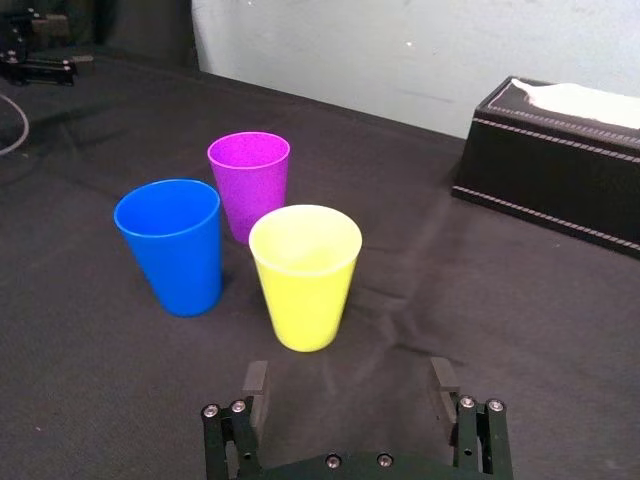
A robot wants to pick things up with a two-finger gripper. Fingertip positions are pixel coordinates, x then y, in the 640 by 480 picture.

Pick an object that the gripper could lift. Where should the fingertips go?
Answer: [[110, 257], [239, 227]]

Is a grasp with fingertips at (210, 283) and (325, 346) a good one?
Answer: No

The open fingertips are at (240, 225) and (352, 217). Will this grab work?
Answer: No

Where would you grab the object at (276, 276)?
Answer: [[235, 274], [373, 274]]

